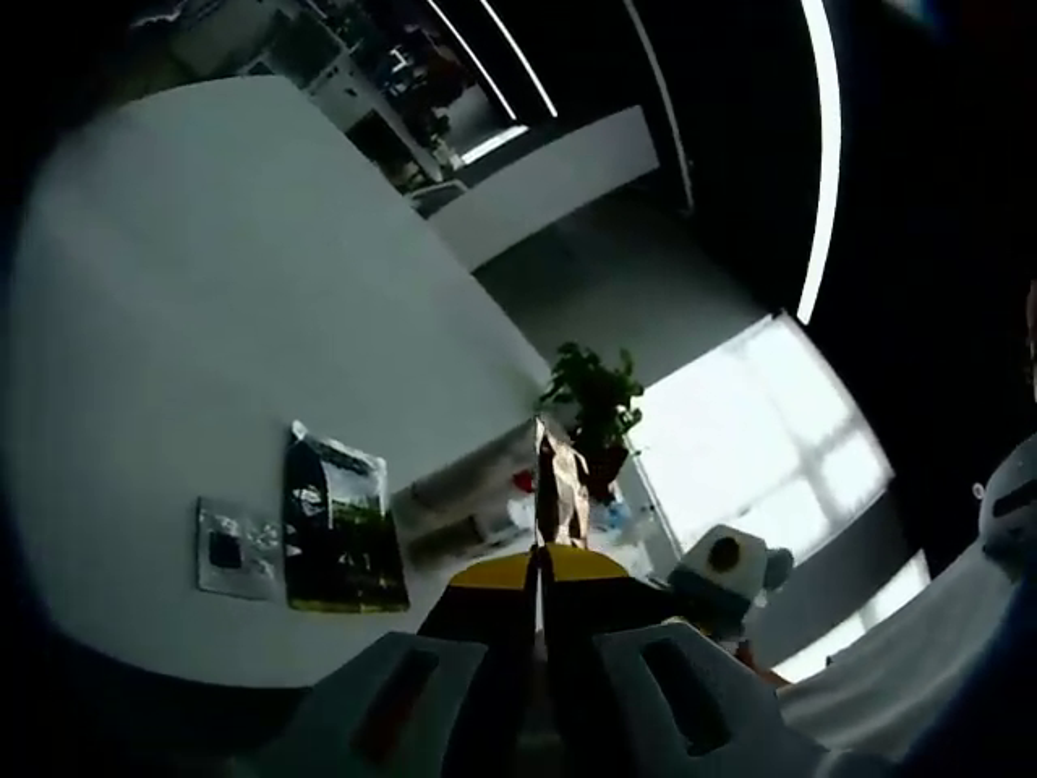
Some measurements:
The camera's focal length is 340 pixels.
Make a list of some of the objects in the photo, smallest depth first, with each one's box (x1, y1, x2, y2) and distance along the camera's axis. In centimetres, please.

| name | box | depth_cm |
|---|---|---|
| black foil pouch | [284, 421, 410, 613] | 22.6 |
| green potted plant | [540, 342, 643, 504] | 106.8 |

